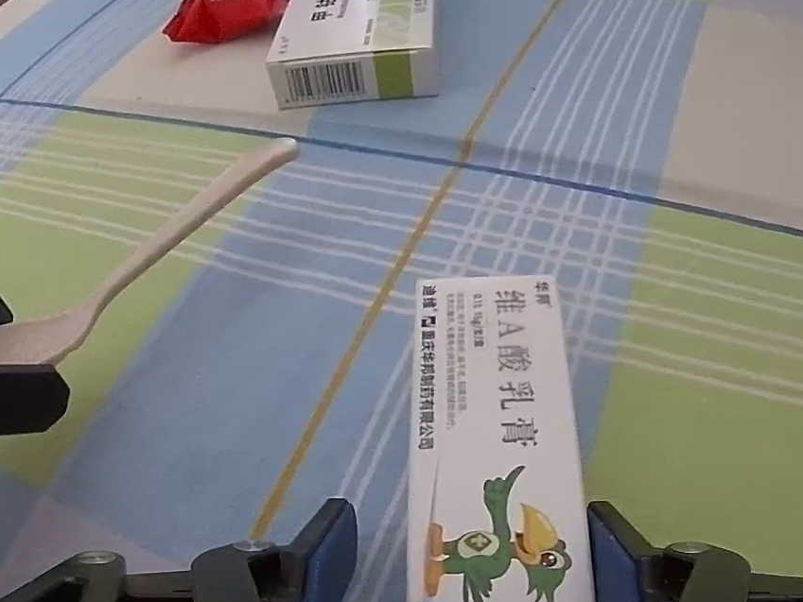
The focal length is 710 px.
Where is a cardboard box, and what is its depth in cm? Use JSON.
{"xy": [501, 574], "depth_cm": 12.3}
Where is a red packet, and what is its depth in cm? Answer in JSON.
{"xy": [228, 10], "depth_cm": 32.0}
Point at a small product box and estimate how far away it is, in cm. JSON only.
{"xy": [359, 19], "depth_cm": 28.7}
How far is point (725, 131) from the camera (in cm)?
26.8
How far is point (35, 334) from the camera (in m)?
0.175
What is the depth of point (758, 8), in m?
0.336
